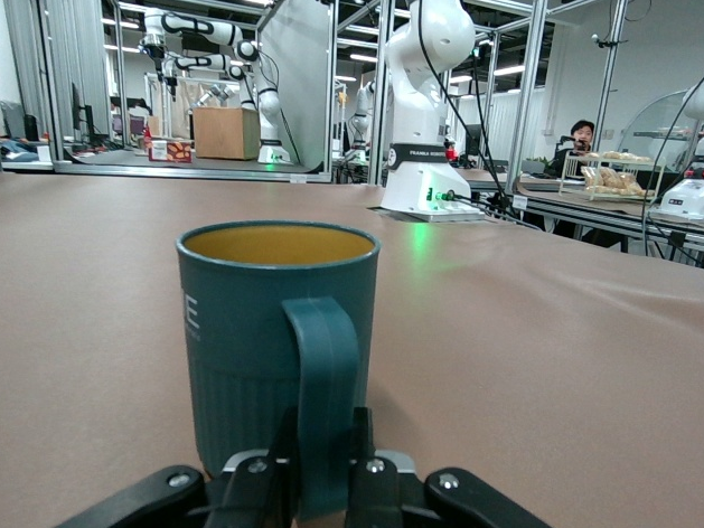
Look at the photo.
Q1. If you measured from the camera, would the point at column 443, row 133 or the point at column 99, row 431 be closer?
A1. The point at column 99, row 431.

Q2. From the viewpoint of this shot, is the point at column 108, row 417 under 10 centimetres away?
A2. No.

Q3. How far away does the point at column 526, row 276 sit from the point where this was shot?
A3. About 50.4 centimetres.

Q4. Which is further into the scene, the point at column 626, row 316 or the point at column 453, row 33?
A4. The point at column 453, row 33.

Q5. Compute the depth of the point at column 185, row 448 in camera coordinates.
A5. About 19.3 centimetres.

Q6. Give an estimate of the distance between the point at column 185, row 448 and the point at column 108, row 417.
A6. About 4.9 centimetres.

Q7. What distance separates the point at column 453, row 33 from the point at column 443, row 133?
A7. About 18.7 centimetres.

